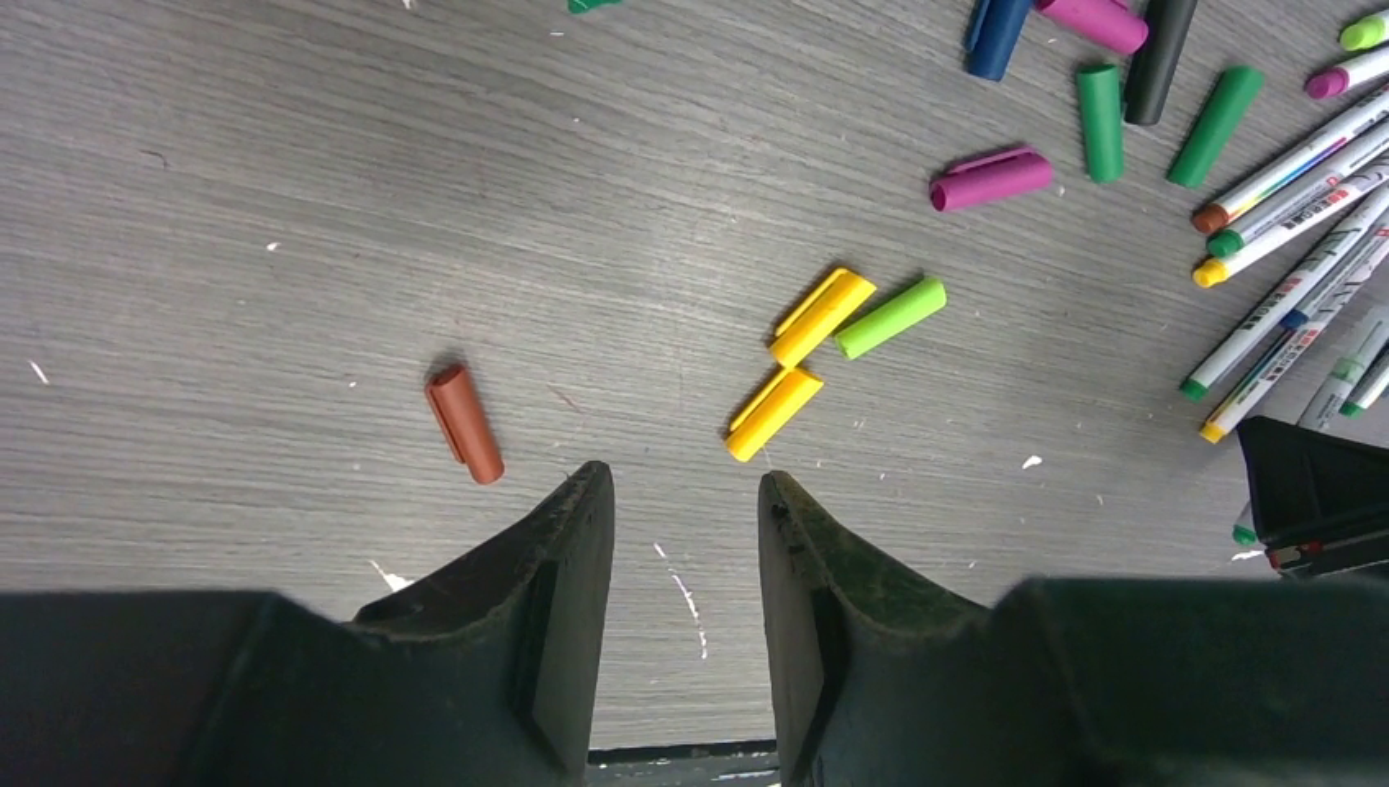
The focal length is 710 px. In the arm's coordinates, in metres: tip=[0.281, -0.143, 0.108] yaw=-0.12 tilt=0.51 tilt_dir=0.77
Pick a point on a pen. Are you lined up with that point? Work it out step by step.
Pen: pixel (1334, 131)
Where the gripper would land: (588, 323)
Gap right in the image ≈ 0.297 m
Gap up in the image ≈ 0.050 m
Image right, in the arm's axes = (cos(yaw), sin(yaw)) = (cos(-0.12), sin(-0.12)) = (0.993, -0.120)
Image up, in the arm's axes = (-sin(yaw), cos(yaw)) = (0.120, 0.993)
Move = gap right * image right + gap up * image up = 0.297 * (0.993, -0.120) + 0.050 * (0.120, 0.993) = (0.301, 0.014) m
New position = tip + move = (0.281, -0.143) + (0.301, 0.014) = (0.582, -0.129) m
Length of the move = sqrt(0.301^2 + 0.014^2) = 0.301 m
Lined up (within 0.02 m)? 0.301 >= 0.02, so no
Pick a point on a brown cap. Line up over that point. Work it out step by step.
Brown cap: pixel (451, 392)
Where the gripper would land: (588, 323)
Gap right in the image ≈ -0.045 m
Gap up in the image ≈ -0.013 m
Image right, in the arm's axes = (cos(yaw), sin(yaw)) = (cos(-0.12), sin(-0.12)) = (0.993, -0.120)
Image up, in the arm's axes = (-sin(yaw), cos(yaw)) = (0.120, 0.993)
Move = gap right * image right + gap up * image up = -0.045 * (0.993, -0.120) + (-0.013) * (0.120, 0.993) = (-0.046, -0.008) m
New position = tip + move = (0.281, -0.143) + (-0.046, -0.008) = (0.235, -0.151) m
Length of the move = sqrt((-0.046)^2 + (-0.008)^2) = 0.047 m
Lined up already (within 0.02 m)? 0.047 >= 0.02, so no
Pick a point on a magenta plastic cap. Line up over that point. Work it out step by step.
Magenta plastic cap: pixel (1009, 172)
Where the gripper would land: (588, 323)
Gap right in the image ≈ 0.143 m
Gap up in the image ≈ 0.041 m
Image right, in the arm's axes = (cos(yaw), sin(yaw)) = (cos(-0.12), sin(-0.12)) = (0.993, -0.120)
Image up, in the arm's axes = (-sin(yaw), cos(yaw)) = (0.120, 0.993)
Move = gap right * image right + gap up * image up = 0.143 * (0.993, -0.120) + 0.041 * (0.120, 0.993) = (0.147, 0.024) m
New position = tip + move = (0.281, -0.143) + (0.147, 0.024) = (0.428, -0.119) m
Length of the move = sqrt(0.147^2 + 0.024^2) = 0.149 m
Lined up already (within 0.02 m)? 0.149 >= 0.02, so no
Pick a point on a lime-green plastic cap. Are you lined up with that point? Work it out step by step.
Lime-green plastic cap: pixel (1352, 36)
Where the gripper would land: (588, 323)
Gap right in the image ≈ 0.287 m
Gap up in the image ≈ 0.083 m
Image right, in the arm's axes = (cos(yaw), sin(yaw)) = (cos(-0.12), sin(-0.12)) = (0.993, -0.120)
Image up, in the arm's axes = (-sin(yaw), cos(yaw)) = (0.120, 0.993)
Move = gap right * image right + gap up * image up = 0.287 * (0.993, -0.120) + 0.083 * (0.120, 0.993) = (0.295, 0.048) m
New position = tip + move = (0.281, -0.143) + (0.295, 0.048) = (0.576, -0.095) m
Length of the move = sqrt(0.295^2 + 0.048^2) = 0.299 m
Lined up (within 0.02 m)? 0.299 >= 0.02, so no
